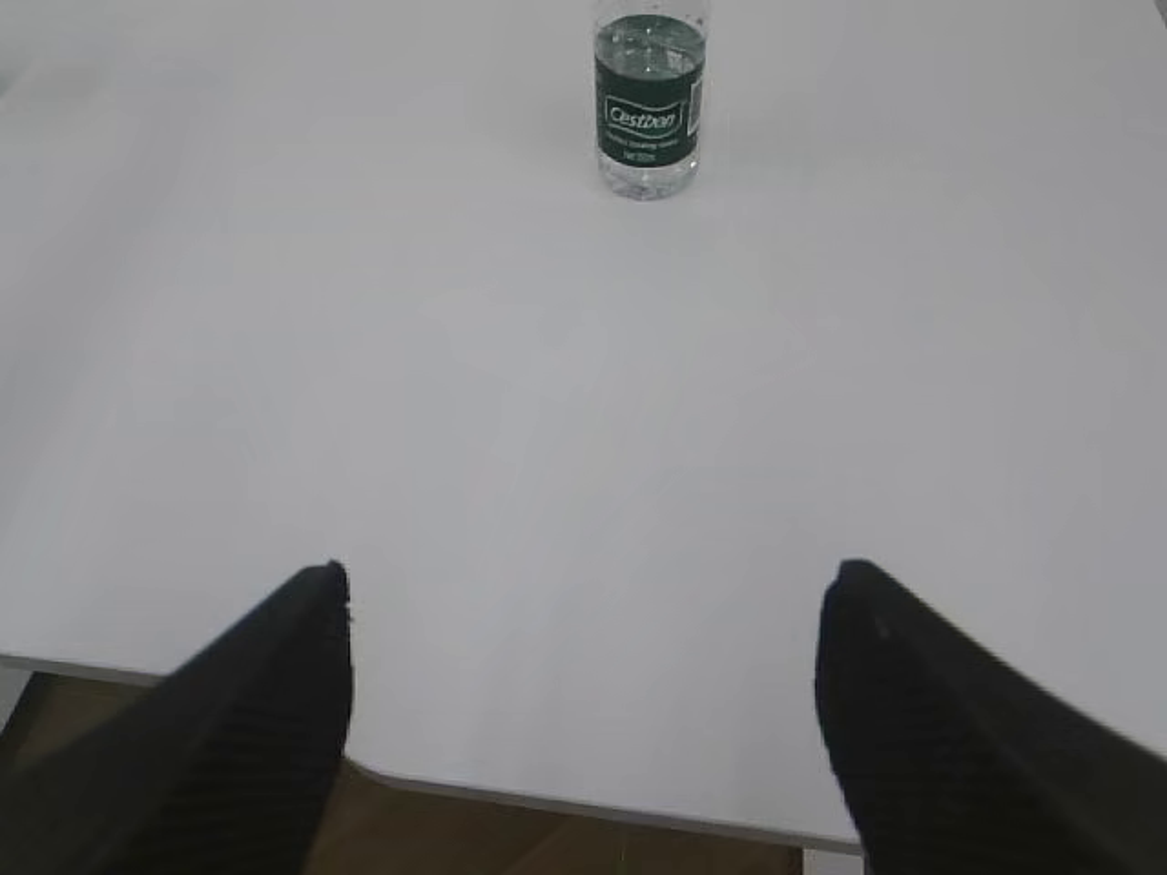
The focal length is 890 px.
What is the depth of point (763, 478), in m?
0.397
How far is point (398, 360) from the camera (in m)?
0.445
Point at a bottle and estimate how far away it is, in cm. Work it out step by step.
Pixel: (646, 99)
Edges: (595, 100), (701, 100)
Span in the image = 701 - 595 = 106 px
Real span ≈ 5.6 cm
Depth = focal length * real span / span in the image = 890 * 5.6 / 106 = 47.0 cm
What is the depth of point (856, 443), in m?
0.406
